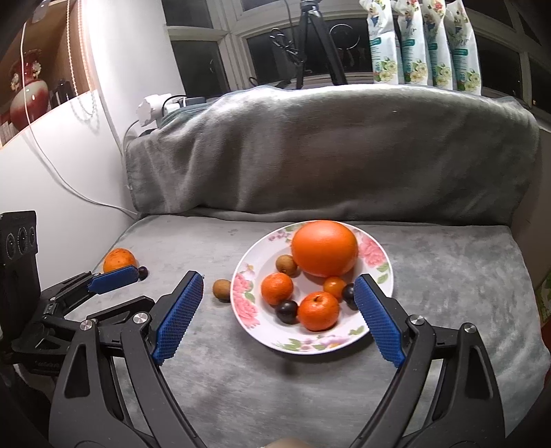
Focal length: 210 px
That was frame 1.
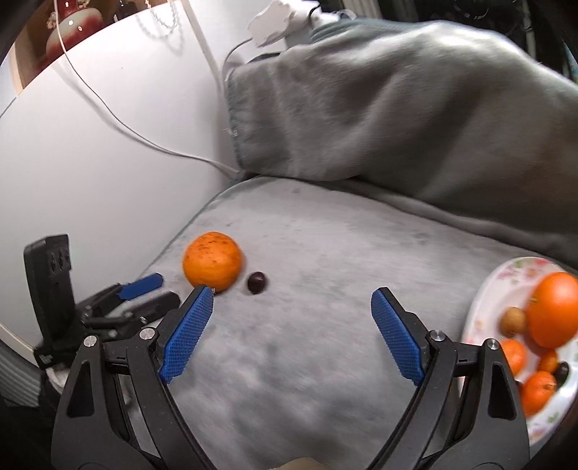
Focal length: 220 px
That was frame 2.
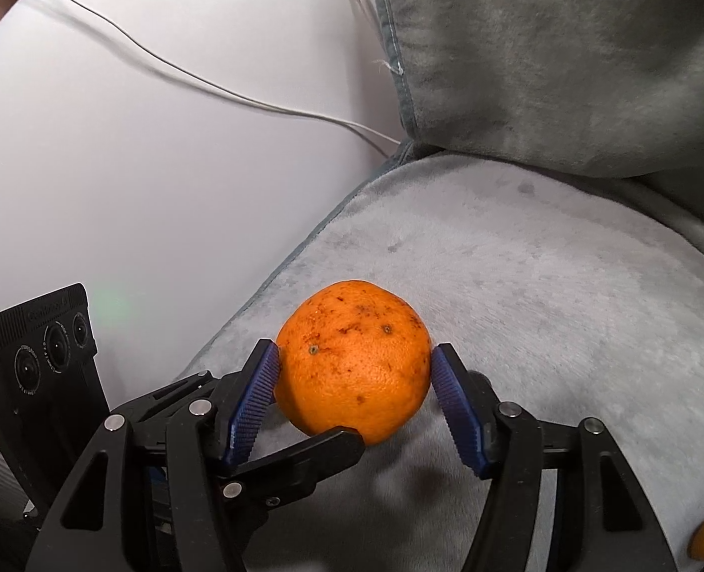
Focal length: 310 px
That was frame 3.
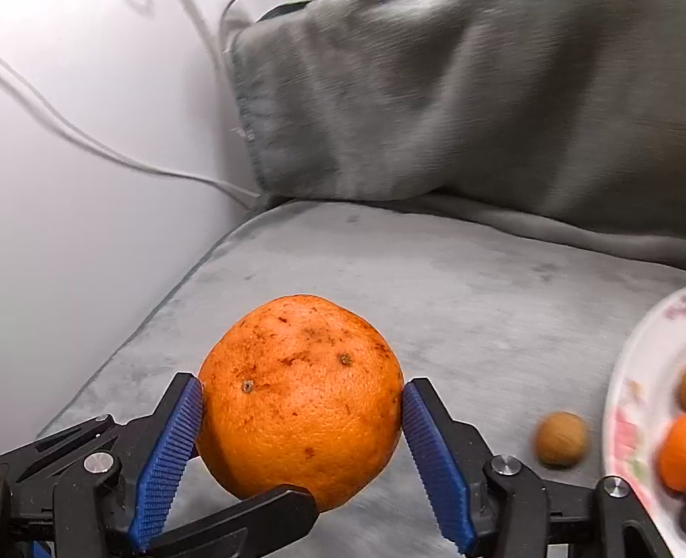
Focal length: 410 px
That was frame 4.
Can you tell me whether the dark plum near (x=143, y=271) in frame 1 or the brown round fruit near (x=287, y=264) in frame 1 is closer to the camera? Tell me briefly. Should be the brown round fruit.
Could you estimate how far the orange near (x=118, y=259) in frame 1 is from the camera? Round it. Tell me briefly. Estimated at 30 centimeters.
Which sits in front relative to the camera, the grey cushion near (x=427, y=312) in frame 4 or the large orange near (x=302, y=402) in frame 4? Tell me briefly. The closer one is the large orange.
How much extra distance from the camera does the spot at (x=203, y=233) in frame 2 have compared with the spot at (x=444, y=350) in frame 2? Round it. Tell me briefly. The spot at (x=203, y=233) in frame 2 is 28 centimeters farther back.
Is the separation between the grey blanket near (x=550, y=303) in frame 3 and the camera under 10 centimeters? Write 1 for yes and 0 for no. 0
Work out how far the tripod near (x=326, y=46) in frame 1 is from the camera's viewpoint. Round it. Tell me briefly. Roughly 25 centimeters from the viewpoint.
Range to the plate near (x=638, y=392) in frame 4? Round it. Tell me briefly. The camera is 16 centimeters from the plate near (x=638, y=392) in frame 4.
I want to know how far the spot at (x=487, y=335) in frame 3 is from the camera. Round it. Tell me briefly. 16 centimeters.
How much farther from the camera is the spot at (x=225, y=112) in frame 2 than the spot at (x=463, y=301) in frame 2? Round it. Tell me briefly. Around 21 centimeters deeper.
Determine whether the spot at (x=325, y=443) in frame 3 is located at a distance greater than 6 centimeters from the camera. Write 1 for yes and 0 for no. 1
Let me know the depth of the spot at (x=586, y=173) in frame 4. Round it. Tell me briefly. 24 centimeters.
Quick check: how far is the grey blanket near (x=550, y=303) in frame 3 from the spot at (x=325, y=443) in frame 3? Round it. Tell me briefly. Around 14 centimeters, point to point.
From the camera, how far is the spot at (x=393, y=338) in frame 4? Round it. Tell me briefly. The depth is 27 centimeters.
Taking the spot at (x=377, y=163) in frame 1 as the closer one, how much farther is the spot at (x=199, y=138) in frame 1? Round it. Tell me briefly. Looks like 6 centimeters.
